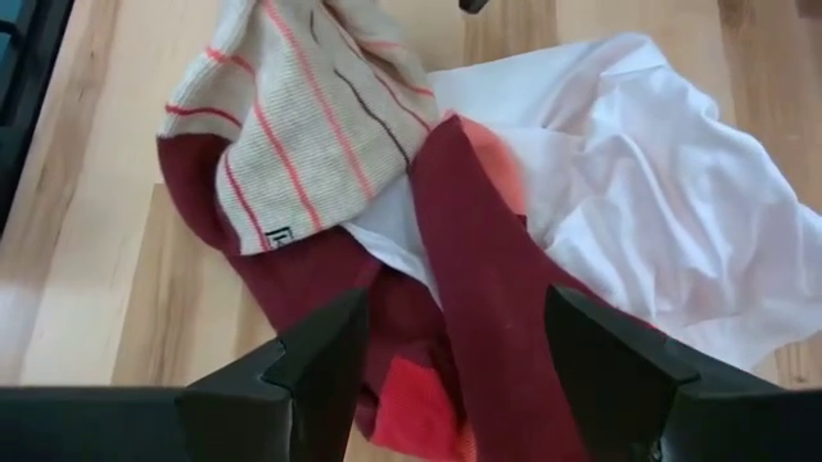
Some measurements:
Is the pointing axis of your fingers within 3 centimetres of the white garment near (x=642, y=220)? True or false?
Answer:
False.
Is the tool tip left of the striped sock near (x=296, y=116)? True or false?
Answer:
False.
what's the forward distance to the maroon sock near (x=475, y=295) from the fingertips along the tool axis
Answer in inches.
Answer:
Estimated 1.1 inches.
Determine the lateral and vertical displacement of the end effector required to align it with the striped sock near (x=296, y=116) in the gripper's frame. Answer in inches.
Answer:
Move 1.9 inches to the left and 1.8 inches up.
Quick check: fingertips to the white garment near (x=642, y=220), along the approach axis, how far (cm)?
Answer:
About 4.0 centimetres.
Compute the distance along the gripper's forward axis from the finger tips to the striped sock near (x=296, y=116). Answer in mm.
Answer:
I'd say 38 millimetres.
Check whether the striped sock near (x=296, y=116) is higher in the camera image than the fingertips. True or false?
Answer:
True.
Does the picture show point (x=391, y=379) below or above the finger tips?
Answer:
In the picture, point (x=391, y=379) is below the finger tips.
